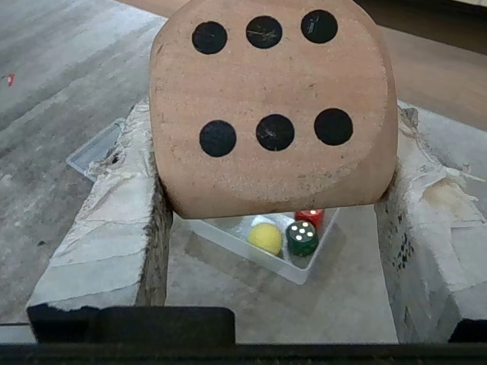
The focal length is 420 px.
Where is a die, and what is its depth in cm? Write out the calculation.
Pixel: (302, 237)
Opposite edges: (299, 221), (304, 256)
Size in the image = sqrt((304 - 299)^2 + (256 - 221)^2) = 35 px
Actual size ≈ 6.3 cm
Distance from the camera = focal length * actual size / size in the image = 420 * 6.3 / 35 = 75.6 cm
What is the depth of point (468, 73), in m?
1.12
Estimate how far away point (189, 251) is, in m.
0.82
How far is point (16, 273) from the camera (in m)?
0.82
